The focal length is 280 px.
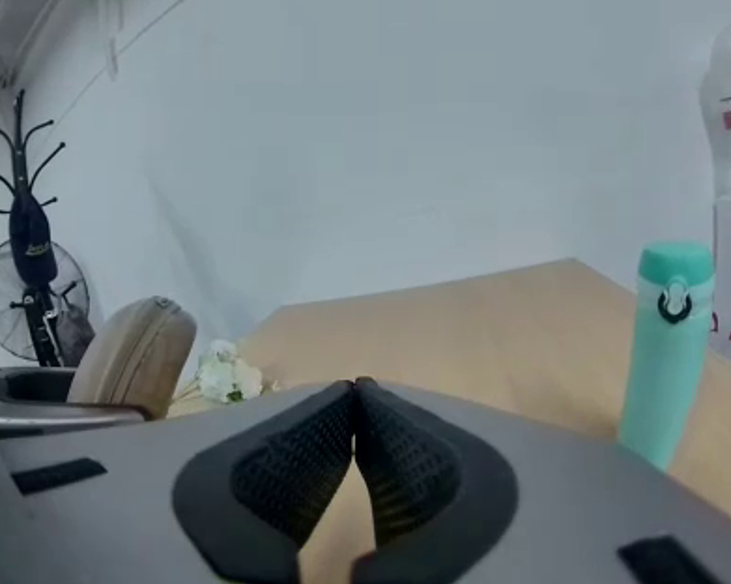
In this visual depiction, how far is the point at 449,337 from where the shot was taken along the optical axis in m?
0.617

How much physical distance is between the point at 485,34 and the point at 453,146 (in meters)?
0.396

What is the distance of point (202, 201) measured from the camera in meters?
1.057

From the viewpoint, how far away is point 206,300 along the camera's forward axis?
124.0 centimetres

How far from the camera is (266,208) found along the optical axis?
1005 mm

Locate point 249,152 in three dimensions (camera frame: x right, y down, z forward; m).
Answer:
(-0.443, -0.518, 0.938)

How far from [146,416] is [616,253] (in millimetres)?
1197

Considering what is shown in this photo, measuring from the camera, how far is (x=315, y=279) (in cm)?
106.8

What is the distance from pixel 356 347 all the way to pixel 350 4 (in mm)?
1099

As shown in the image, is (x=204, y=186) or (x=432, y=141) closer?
(x=432, y=141)

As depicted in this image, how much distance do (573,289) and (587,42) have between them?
80.7 cm

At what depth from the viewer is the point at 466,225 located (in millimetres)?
878

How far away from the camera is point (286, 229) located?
101.8 cm

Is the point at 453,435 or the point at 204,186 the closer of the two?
the point at 453,435

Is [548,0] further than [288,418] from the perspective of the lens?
Yes

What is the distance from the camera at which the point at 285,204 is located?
98.4 centimetres

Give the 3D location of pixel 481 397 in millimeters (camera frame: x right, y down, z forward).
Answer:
(179, 168, 429)

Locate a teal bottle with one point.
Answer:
[662, 354]
